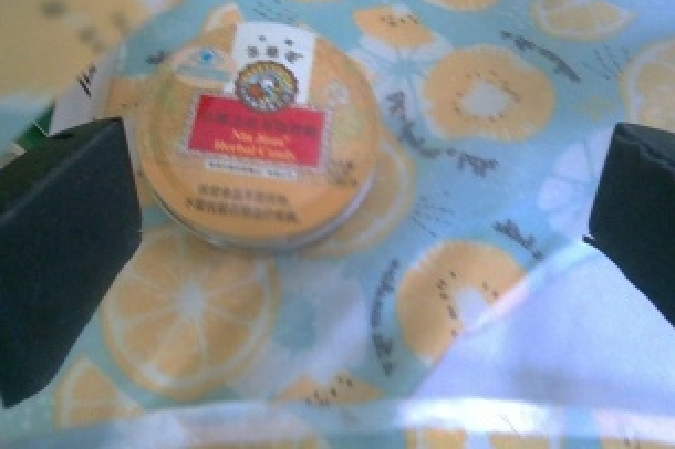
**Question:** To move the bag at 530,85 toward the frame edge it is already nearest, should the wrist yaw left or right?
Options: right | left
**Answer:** left

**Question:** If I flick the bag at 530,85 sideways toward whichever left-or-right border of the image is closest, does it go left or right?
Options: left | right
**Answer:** right

